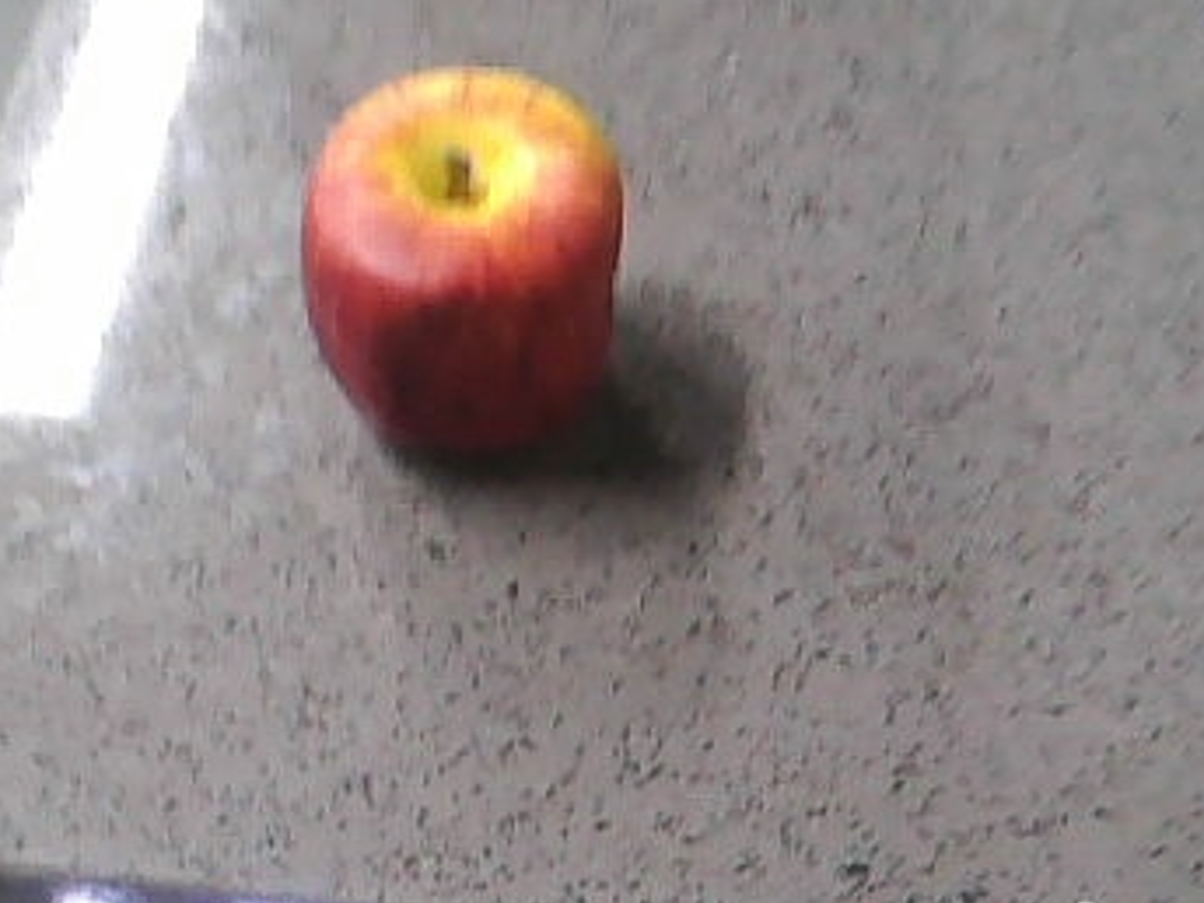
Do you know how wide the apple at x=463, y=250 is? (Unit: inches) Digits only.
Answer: 2.4
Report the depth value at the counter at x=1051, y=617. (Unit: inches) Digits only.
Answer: 13.7
